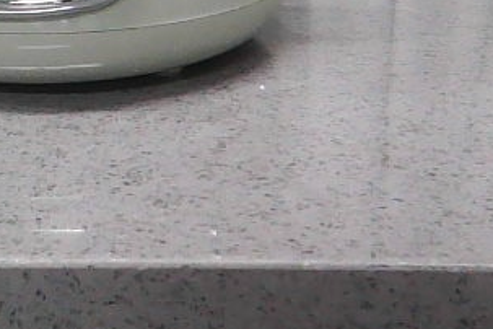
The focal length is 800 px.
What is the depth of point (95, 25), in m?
0.34
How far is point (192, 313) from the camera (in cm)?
25.9
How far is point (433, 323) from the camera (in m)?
0.26
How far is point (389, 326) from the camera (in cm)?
25.9
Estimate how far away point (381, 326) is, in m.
0.26
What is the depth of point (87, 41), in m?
0.35
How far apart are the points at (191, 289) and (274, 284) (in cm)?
2.6
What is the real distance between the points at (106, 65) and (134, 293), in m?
0.13
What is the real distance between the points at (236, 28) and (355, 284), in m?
0.17
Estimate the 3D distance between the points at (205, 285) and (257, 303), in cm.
1.8
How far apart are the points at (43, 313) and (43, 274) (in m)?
0.01
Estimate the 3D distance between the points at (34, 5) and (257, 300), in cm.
15.5
